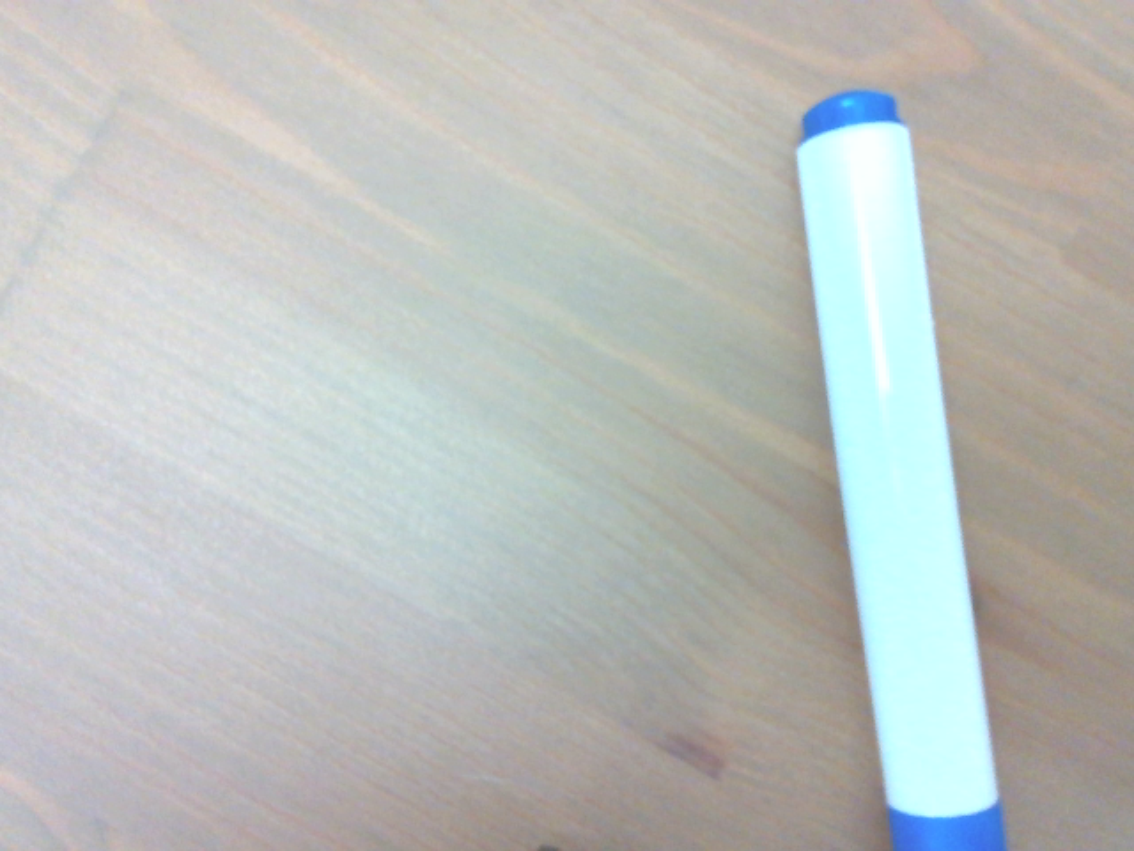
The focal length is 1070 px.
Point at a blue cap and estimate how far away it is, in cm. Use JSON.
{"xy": [847, 107], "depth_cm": 14.3}
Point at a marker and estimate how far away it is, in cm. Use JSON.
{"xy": [856, 155], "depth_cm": 14.2}
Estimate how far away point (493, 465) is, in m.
0.153
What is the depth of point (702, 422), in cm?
15.5
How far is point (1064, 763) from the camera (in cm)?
15.8
